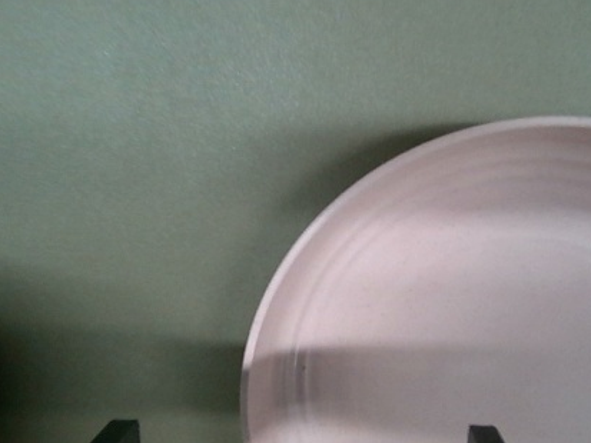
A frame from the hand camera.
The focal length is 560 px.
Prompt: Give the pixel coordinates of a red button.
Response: Not in view

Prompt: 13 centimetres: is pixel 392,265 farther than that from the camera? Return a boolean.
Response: True

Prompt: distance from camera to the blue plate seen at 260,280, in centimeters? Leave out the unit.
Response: Not in view

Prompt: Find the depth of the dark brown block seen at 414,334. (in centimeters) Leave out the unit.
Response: No dark brown block in this image

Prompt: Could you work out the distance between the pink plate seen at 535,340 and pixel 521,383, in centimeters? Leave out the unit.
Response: 1.8

